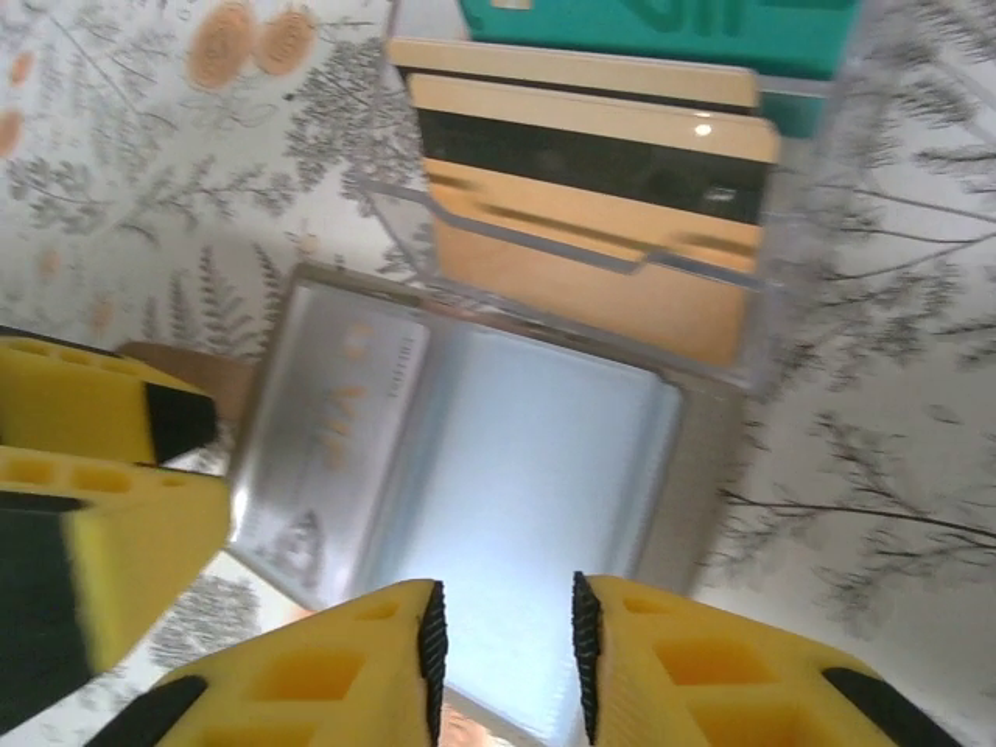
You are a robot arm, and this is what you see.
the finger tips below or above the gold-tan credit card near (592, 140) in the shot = below
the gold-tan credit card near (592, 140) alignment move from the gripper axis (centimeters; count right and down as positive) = 1.8, -6.2
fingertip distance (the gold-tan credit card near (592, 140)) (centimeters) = 9.1
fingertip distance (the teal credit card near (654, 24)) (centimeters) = 11.8
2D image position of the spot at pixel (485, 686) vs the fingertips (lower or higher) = lower
